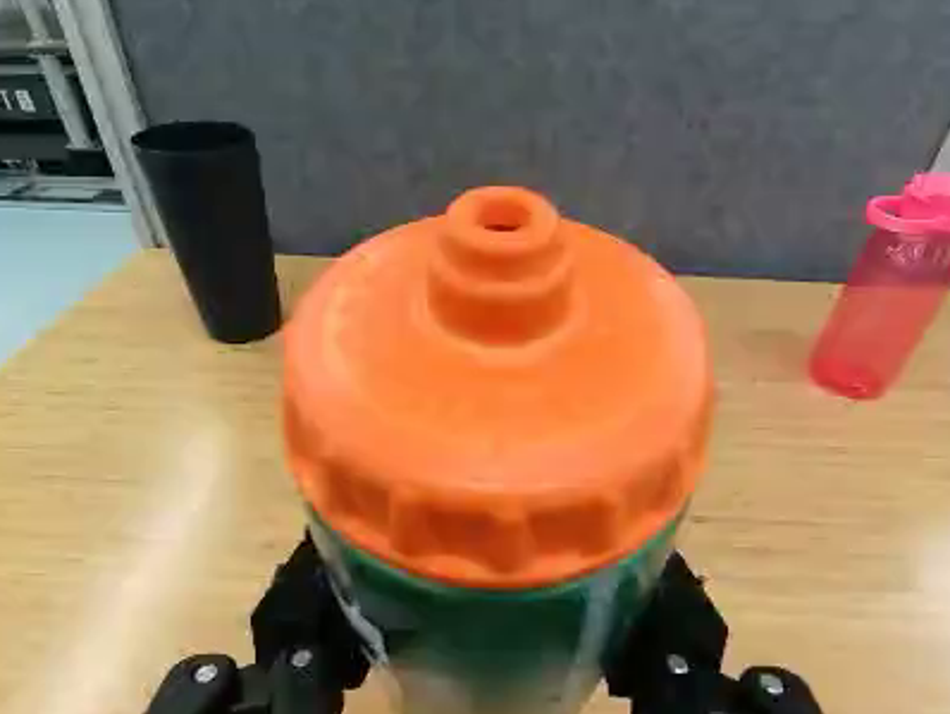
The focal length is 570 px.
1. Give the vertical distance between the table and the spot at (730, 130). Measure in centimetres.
Its height is 14.0 cm.
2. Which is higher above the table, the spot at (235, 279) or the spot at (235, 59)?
It's the spot at (235, 59).
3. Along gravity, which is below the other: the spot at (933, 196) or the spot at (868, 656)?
The spot at (868, 656) is lower.
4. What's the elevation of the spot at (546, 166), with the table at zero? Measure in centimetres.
It's 9.6 cm up.
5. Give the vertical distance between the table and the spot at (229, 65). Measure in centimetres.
Its height is 17.6 cm.
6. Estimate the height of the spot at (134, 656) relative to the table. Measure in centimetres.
Its height is 0.0 cm.
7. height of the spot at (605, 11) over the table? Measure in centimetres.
Its height is 23.2 cm.
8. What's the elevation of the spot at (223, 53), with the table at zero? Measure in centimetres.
Its height is 18.5 cm.
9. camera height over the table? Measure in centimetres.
It's 28.7 cm up.
